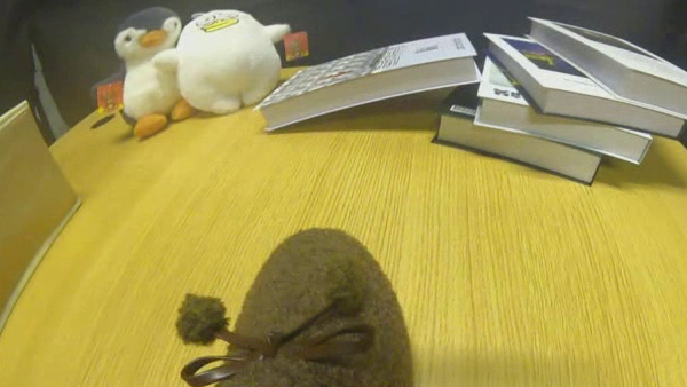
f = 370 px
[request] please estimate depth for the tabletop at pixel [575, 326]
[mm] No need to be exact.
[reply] 183 millimetres
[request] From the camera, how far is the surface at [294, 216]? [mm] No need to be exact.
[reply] 301 millimetres
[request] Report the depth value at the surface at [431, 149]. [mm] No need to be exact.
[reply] 346 millimetres
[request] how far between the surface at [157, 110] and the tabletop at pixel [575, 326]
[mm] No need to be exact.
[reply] 576 millimetres
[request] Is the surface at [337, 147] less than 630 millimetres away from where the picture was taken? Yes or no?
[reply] yes
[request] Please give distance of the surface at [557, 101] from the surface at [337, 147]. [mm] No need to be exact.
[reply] 207 millimetres
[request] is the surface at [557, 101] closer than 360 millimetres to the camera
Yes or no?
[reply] yes
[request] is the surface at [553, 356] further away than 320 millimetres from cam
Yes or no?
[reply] no
